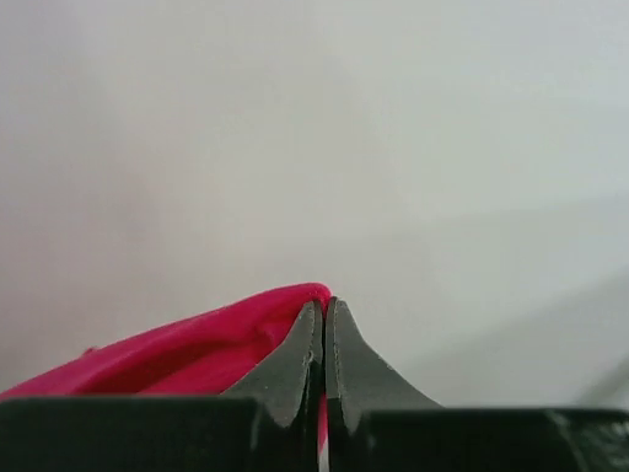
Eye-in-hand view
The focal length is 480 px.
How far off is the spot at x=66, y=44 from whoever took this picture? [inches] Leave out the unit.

14

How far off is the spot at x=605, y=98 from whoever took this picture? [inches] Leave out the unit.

17

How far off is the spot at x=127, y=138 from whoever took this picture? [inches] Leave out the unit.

16

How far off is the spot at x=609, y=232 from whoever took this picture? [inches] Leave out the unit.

22

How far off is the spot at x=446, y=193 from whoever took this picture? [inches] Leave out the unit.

19

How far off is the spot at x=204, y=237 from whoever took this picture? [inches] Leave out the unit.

19

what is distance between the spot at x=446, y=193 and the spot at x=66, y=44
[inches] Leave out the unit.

14

